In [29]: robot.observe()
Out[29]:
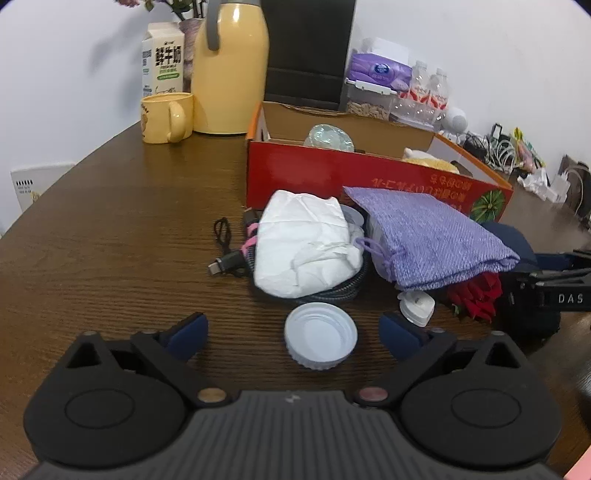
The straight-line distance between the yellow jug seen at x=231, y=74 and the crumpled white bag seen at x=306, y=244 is 36.9 centimetres.
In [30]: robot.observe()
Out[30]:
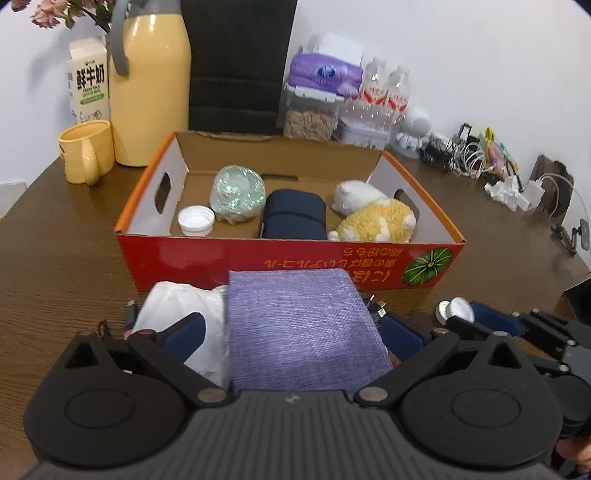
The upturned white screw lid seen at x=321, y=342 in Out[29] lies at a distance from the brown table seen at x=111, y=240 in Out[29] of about 19.9 centimetres.
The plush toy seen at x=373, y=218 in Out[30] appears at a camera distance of 28.1 centimetres.
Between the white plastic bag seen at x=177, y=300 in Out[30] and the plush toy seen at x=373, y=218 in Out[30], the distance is 20.5 centimetres.
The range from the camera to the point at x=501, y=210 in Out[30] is 54.7 centimetres.
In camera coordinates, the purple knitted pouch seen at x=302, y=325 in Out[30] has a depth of 17.1 centimetres.
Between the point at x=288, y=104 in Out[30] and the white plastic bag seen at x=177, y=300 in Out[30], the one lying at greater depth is the point at x=288, y=104 in Out[30].
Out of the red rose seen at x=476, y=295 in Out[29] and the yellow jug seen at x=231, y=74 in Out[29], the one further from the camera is the yellow jug.
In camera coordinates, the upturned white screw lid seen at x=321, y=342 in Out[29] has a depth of 14.5 centimetres.
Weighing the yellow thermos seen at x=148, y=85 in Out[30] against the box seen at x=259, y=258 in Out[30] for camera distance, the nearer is the box.
